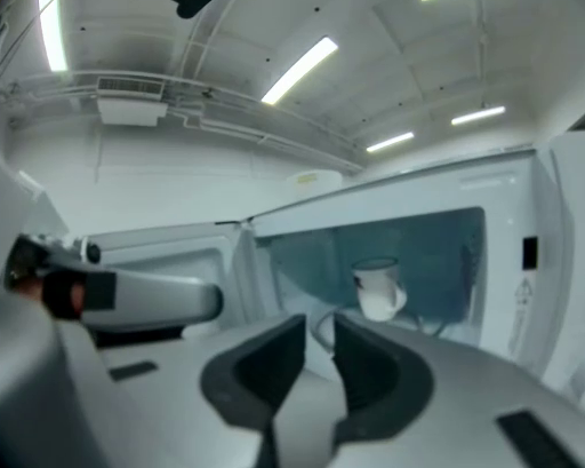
**How far is the cup at (378,286) from where the picture was taken?
A) 0.23 m
B) 0.12 m
C) 0.43 m**
A

**What's the z-distance of the spot at pixel (199,171) from the camera?
A) 0.67 m
B) 0.33 m
C) 2.78 m
D) 1.36 m**
C

**If I'm looking through this camera, how far away is the spot at pixel (239,205)?
A) 3.13 m
B) 1.91 m**
A

**Please tell me the depth of the spot at pixel (217,173) as seen from the camera.
A) 12.09 m
B) 2.96 m
C) 7.57 m
D) 4.74 m**
B

**depth from camera for the spot at pixel (249,224)
A) 0.51 m
B) 0.27 m
C) 0.15 m**
B

**whether the spot at pixel (325,320) is farther from the viewer than the spot at pixel (213,134)
A) Yes
B) No**
B

**If I'm looking through this camera, how far away is the spot at pixel (368,120)?
A) 3.88 m
B) 2.32 m
C) 6.48 m**
A

**how far apart the spot at pixel (325,320) and the cup at (378,286)
A) 0.06 m
B) 0.28 m
C) 0.03 m
D) 0.13 m**
D

